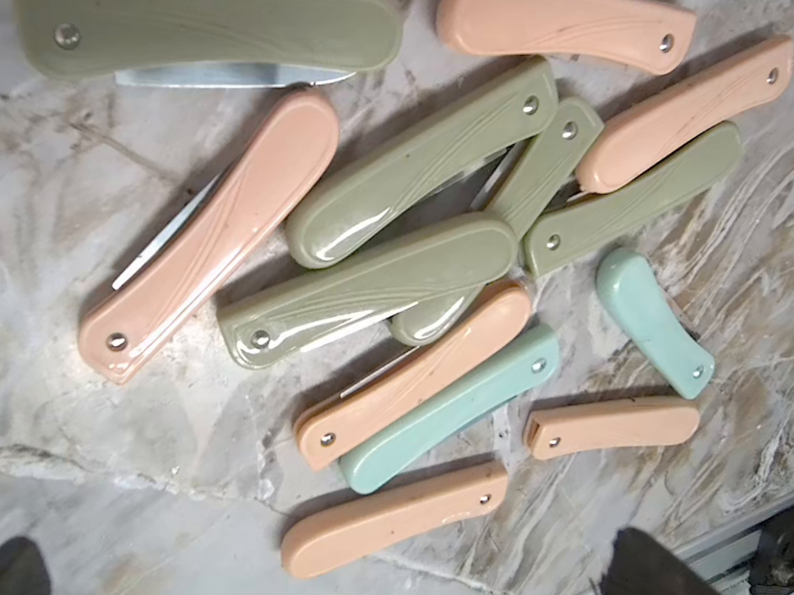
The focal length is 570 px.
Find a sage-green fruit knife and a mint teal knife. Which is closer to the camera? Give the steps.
Sage-green fruit knife: at (170, 31), depth ~ 13.9 cm
Mint teal knife: at (519, 369), depth ~ 22.0 cm
Depths: 13.9 < 22.0
Closer to the camera: sage-green fruit knife
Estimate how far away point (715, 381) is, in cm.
28.6
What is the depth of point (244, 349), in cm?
17.4
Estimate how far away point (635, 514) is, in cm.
30.1
